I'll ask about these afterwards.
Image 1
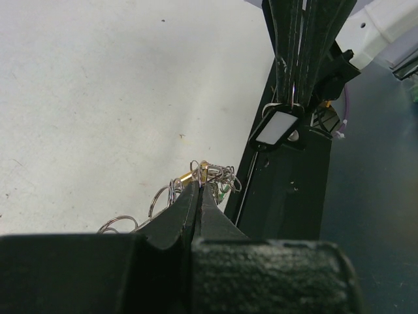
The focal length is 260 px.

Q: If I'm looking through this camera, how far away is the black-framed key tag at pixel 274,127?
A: 16.2 cm
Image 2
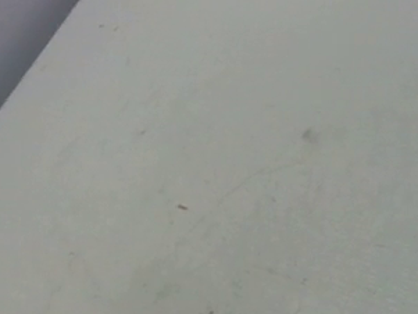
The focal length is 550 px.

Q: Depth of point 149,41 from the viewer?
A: 63.8 cm
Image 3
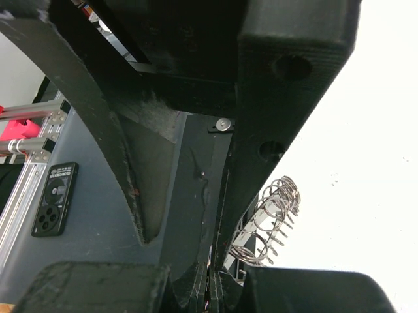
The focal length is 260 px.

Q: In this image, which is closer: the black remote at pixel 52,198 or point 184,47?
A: point 184,47
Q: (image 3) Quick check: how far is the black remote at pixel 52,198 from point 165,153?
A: 53.5 cm
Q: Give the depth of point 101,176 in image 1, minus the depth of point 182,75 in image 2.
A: -21.1 cm
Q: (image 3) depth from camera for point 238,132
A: 7.5 cm
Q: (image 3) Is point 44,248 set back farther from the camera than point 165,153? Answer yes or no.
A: yes
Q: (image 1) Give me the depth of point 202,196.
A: 12.0 cm
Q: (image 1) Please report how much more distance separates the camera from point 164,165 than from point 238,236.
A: 31.5 cm
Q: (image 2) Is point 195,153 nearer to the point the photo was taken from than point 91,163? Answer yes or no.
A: yes
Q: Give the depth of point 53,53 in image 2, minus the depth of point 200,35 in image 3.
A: 66.5 cm
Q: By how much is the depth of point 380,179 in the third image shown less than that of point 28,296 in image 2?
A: 15.4 cm
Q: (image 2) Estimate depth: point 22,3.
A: 81.5 cm
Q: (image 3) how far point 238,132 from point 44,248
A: 61.5 cm
